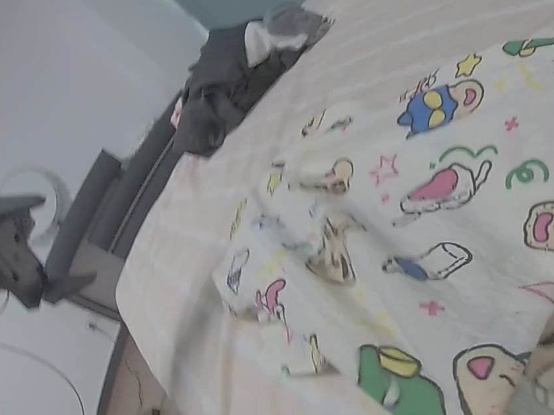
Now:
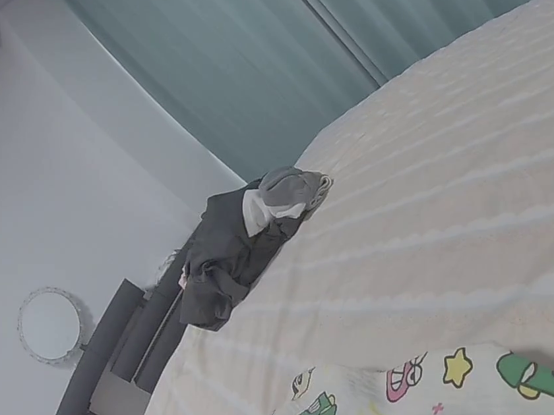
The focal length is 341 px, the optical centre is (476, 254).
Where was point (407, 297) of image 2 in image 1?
[417, 65]
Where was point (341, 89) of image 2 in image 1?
out of view
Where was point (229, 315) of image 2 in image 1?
[222, 141]
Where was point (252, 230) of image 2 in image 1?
[252, 60]
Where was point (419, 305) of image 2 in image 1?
[429, 67]
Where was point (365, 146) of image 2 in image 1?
out of view
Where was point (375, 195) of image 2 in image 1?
[383, 18]
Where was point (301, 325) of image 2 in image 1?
[307, 114]
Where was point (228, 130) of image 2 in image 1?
out of view
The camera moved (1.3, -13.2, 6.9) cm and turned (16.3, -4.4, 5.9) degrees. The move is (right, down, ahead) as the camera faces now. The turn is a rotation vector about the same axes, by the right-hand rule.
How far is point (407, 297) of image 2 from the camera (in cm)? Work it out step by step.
Same point in image 1: (417, 65)
Lens distortion: too large to triangulate
Depth ≈ 30.8 cm
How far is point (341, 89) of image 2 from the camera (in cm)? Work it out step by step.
Same point in image 1: out of view, so can't triangulate
Depth ≈ 156.9 cm
